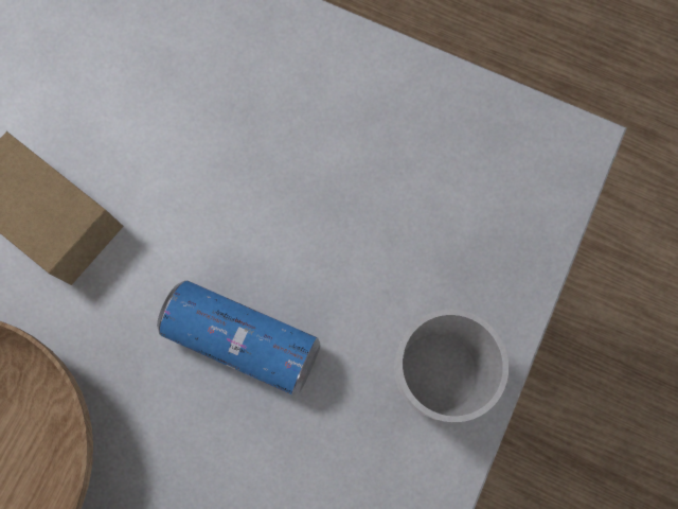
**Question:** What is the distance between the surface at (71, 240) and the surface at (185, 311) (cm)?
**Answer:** 11.8

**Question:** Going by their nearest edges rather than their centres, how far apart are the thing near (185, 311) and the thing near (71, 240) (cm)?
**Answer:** 8.6

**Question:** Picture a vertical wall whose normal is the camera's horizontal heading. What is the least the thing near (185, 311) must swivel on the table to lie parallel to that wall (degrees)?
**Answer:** 24

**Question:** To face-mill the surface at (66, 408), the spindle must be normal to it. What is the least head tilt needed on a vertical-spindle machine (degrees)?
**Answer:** 34

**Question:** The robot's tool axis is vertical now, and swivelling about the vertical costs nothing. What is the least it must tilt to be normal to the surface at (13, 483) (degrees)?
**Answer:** 0

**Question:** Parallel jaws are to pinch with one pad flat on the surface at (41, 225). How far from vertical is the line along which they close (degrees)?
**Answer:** 0

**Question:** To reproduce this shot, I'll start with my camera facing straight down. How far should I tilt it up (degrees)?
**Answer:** 13

